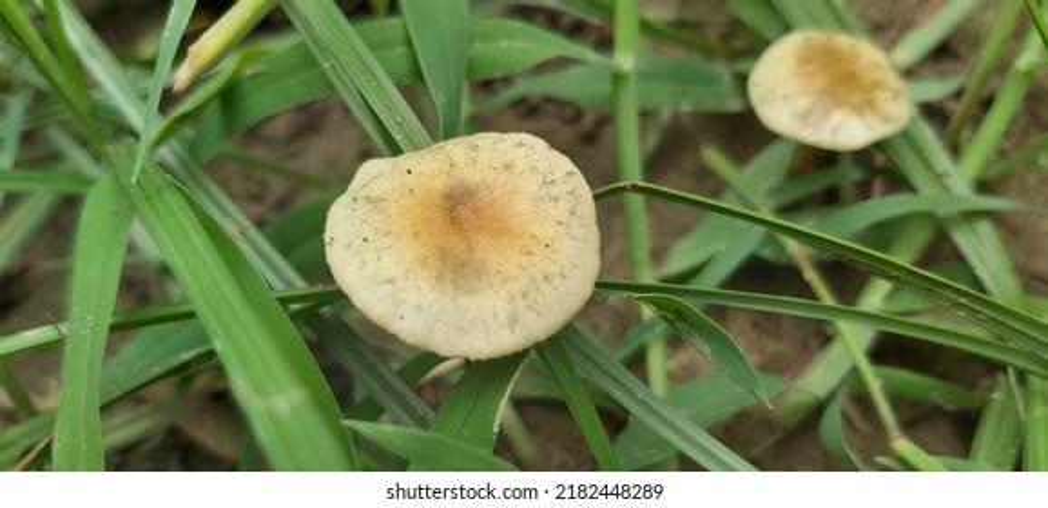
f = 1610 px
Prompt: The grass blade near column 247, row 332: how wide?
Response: The estimated width of the grass blade near column 247, row 332 is 0.9cm.

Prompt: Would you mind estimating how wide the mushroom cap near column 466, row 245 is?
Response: Width-wise, the mushroom cap near column 466, row 245 comes in at 3.5cm.

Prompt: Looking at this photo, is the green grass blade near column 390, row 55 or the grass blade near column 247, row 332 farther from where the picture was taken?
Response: Of the green grass blade near column 390, row 55 and the grass blade near column 247, row 332, the more distant from the viewpoint is the green grass blade.

